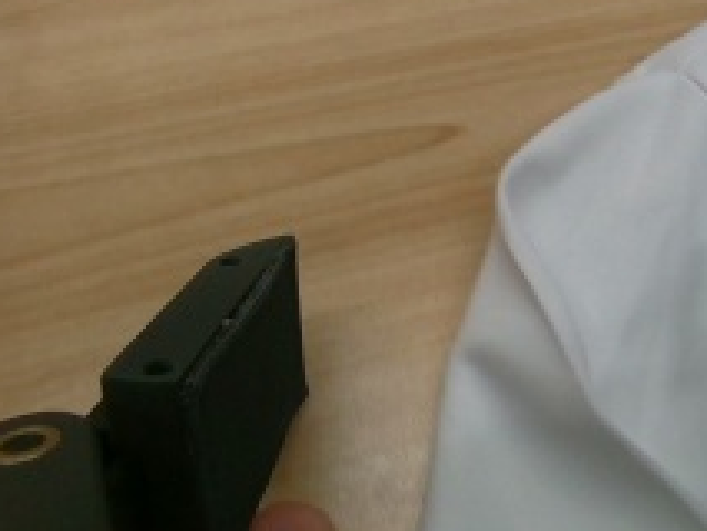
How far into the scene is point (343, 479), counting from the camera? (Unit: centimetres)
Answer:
Depth: 10.2 centimetres.
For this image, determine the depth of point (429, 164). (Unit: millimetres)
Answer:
I'd say 126 millimetres.
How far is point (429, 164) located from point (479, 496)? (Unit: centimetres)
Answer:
~5.7 centimetres
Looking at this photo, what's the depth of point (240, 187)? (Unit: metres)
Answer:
It's about 0.129 metres away.
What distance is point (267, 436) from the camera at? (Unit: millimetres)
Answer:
It's about 83 millimetres away.
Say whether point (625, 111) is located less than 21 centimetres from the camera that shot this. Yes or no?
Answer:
Yes.
